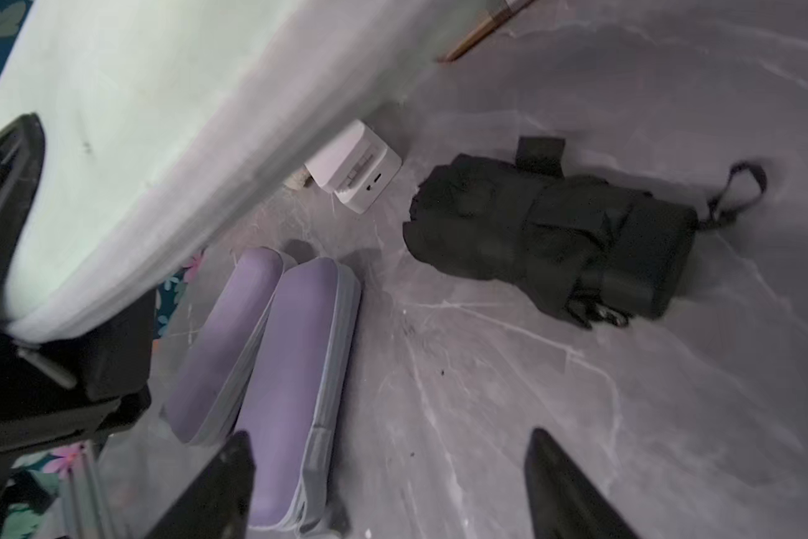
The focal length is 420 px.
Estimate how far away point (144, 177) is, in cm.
7.6
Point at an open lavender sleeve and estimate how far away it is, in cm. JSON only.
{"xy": [291, 355], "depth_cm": 31.0}
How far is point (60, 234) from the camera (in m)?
0.10
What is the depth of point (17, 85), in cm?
12.5
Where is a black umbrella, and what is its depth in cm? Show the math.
Location: (549, 230)
Edges: (570, 324), (588, 175)
Apparent size = √((588 − 570)² + (324 − 175)²) = 150 px
Real size ≈ 7.4 cm
Distance from the camera = focal length × real size / apparent size = 420 × 7.4 / 150 = 20.7 cm
